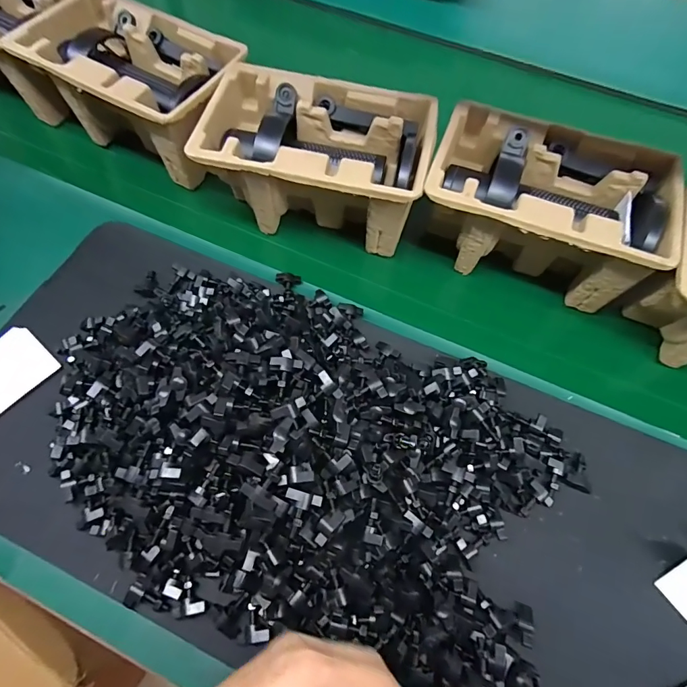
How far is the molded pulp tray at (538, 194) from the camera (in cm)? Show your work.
Edges: (424, 184), (680, 250)
Physical size ≈ 27.3 cm
Size in pixels = sqrt((680 - 424)^2 + (250 - 184)^2) = 264 px
Focal length ≈ 420 px
Distance = focal length * physical size / size in pixels = 420 * 27.3 / 264 = 43.4 cm
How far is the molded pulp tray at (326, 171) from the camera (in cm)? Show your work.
Edges: (190, 134), (425, 180)
Physical size ≈ 25.8 cm
Size in pixels = sqrt((425 - 190)^2 + (180 - 134)^2) = 239 px
Distance = focal length * physical size / size in pixels = 420 * 25.8 / 239 = 45.3 cm
